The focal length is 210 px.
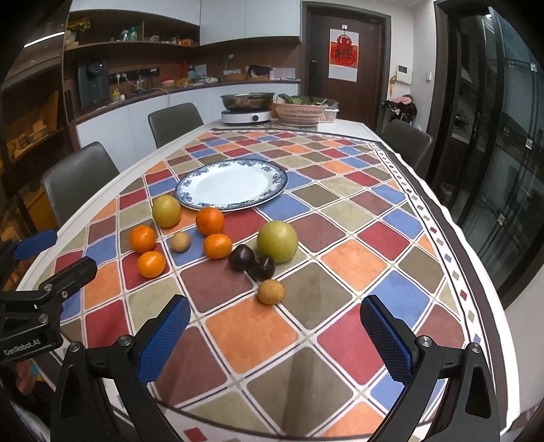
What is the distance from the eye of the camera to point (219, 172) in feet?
1.438

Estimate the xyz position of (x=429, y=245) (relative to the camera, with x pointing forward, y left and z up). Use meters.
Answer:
(0.272, -0.249, -0.018)

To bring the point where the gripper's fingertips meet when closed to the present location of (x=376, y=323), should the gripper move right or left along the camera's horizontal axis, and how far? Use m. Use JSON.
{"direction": "right", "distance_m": 0.048}

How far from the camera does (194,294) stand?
8.29 inches

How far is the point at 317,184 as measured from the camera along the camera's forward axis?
403mm

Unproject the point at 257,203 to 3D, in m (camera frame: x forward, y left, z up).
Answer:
(0.319, 0.028, 0.047)

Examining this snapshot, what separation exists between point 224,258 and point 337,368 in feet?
0.579

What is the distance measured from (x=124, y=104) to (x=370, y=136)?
134.4 centimetres

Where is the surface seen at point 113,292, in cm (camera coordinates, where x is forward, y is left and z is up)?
(20.0, 20.5, -7.4)

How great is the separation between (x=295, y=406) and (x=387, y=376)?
88 mm

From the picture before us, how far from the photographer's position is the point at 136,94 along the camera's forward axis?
111.7 cm

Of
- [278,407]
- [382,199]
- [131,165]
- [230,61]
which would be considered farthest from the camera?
[230,61]

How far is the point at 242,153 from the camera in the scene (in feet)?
1.789

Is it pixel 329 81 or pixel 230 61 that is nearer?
pixel 230 61

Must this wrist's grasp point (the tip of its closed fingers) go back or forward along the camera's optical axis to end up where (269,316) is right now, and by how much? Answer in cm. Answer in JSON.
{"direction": "forward", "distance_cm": 6.6}

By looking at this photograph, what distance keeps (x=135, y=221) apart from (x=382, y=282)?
1.296ft

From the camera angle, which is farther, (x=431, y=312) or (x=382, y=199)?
(x=382, y=199)

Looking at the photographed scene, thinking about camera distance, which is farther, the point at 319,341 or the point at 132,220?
the point at 132,220

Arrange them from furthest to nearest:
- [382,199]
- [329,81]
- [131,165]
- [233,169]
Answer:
[329,81] > [131,165] > [233,169] > [382,199]

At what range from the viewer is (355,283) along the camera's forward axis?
0.225 metres

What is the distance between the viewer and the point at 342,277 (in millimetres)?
231

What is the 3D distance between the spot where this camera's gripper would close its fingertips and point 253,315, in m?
0.082

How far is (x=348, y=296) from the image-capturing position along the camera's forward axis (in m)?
0.211

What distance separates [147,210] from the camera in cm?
33.6

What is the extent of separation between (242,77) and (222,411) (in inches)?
92.99

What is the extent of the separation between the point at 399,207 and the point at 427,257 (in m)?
0.133

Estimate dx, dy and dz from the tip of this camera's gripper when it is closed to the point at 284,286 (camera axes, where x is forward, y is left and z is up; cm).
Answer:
(9.3, -0.9, -2.0)
